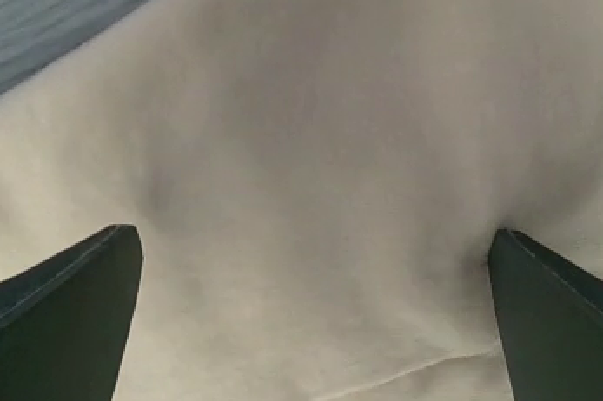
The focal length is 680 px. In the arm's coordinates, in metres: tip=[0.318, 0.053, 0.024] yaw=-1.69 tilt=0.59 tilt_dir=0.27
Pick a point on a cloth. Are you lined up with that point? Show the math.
Cloth: at (572, 19)
Where the gripper would land: (323, 225)
Error right in the picture ≈ 0.050 m
Error up in the picture ≈ 0.050 m
Picture right, in the arm's axes = (cos(yaw), sin(yaw)) = (cos(-1.69), sin(-1.69)) = (-0.119, -0.993)
Picture up, in the arm's axes = (-sin(yaw), cos(yaw)) = (0.993, -0.119)
Move = error right × picture right + error up × picture up = 0.050 × (-0.119, -0.993) + 0.050 × (0.993, -0.119) = (0.044, -0.056) m
New position = tip + move = (0.318, 0.053) + (0.044, -0.056) = (0.362, -0.003) m
Distance to move = √(0.044² + (-0.056)²) = 0.071 m
Lined up (within 0.02 m)? 0.071 ≥ 0.02, so no
